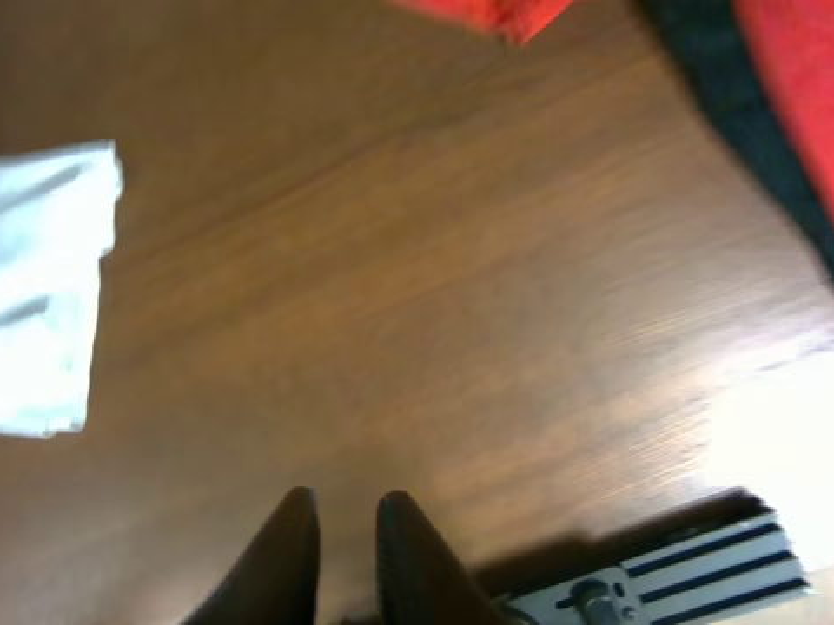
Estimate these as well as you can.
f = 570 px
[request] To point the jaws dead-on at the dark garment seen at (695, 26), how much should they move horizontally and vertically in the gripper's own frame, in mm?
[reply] It's 218mm to the right and 88mm up.
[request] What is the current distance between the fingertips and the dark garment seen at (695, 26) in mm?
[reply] I estimate 401mm.
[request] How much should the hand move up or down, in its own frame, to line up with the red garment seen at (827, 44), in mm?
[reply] It's 77mm up in the gripper's frame.
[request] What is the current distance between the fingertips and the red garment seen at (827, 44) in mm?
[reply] I estimate 420mm.
